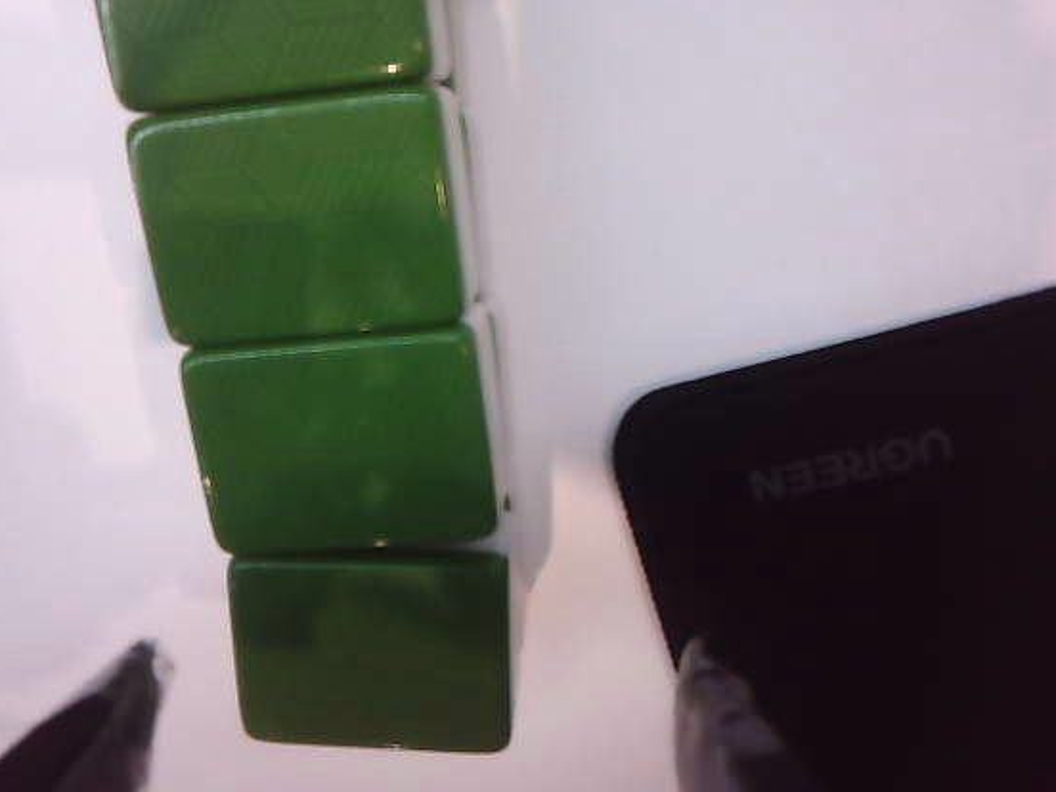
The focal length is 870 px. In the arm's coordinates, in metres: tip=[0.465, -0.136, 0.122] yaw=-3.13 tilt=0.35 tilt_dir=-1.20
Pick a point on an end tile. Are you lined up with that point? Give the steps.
End tile: pixel (370, 649)
Where the gripper would land: (463, 553)
Gap right in the image ≈ -0.014 m
Gap up in the image ≈ -0.017 m
Image right, in the arm's axes = (cos(yaw), sin(yaw)) = (cos(-3.13), sin(-3.13)) = (-1.000, -0.012)
Image up, in the arm's axes = (-sin(yaw), cos(yaw)) = (0.012, -1.000)
Move = gap right · image right + gap up · image up = -0.014 · (-1.000, -0.012) + (-0.017) · (0.012, -1.000) = (0.014, 0.017) m
Goal = tip + move = (0.465, -0.136) + (0.014, 0.017) = (0.479, -0.119) m
Length of the move = √(0.014² + 0.017²) = 0.022 m
Lined up (within 0.02 m)? 0.022 ≥ 0.02, so no
